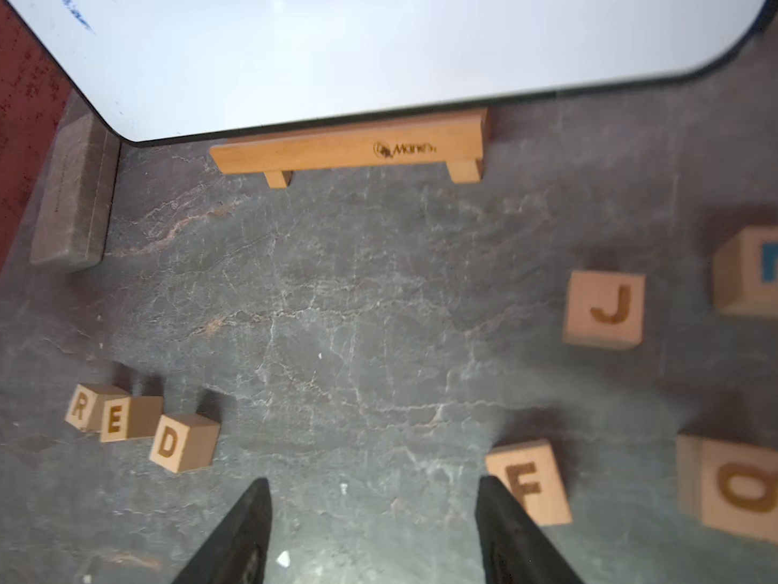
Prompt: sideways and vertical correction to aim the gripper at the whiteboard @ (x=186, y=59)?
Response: 12.1 centimeters left, 11.2 centimeters up

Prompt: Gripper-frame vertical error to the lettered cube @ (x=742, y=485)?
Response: 3.2 centimeters down

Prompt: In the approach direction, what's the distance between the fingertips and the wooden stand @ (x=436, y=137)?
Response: 14.4 centimeters

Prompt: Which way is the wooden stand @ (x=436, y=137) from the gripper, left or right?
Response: Right

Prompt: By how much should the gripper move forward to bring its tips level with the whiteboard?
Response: 20.7 centimeters

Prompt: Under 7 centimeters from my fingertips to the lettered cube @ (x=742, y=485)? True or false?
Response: False

